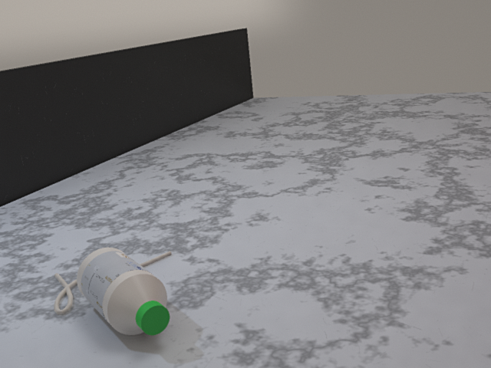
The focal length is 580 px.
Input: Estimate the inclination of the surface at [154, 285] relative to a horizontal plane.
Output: 53°
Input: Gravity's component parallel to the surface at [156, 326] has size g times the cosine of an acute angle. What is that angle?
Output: 0°
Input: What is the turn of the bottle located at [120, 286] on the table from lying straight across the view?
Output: 56°
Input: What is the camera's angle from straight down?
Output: 73°
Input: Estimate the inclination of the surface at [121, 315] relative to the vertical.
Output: 5°
